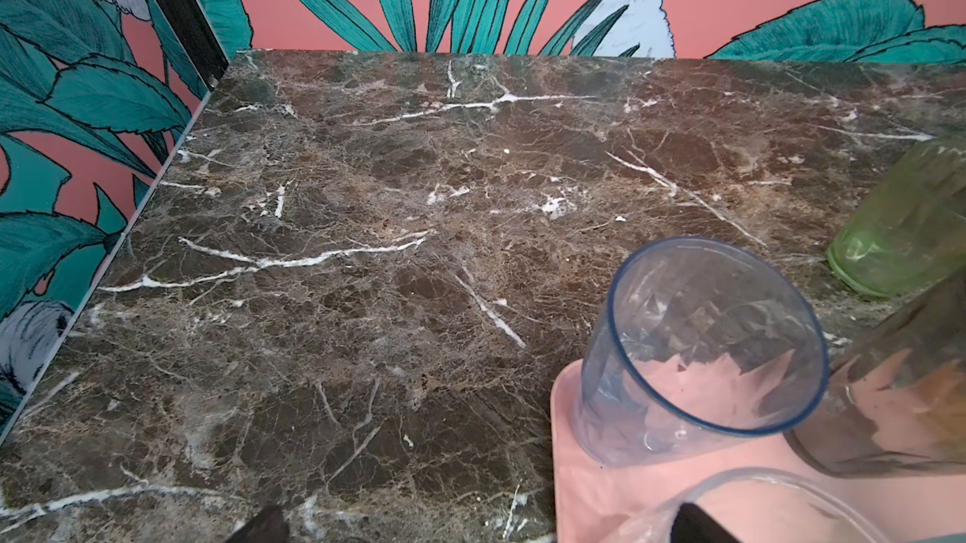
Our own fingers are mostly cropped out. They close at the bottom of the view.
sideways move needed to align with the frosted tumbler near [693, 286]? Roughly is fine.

Something like 11cm right.

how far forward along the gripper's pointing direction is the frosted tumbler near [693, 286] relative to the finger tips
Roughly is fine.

Around 11cm to go.

